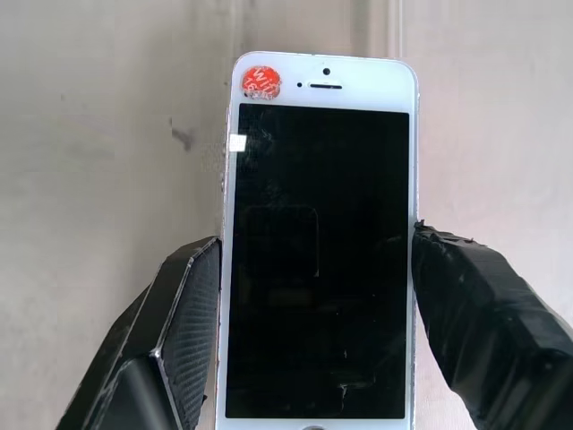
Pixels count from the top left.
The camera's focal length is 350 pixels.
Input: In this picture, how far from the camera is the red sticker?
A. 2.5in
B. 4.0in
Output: B
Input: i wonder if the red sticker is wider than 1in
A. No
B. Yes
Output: A
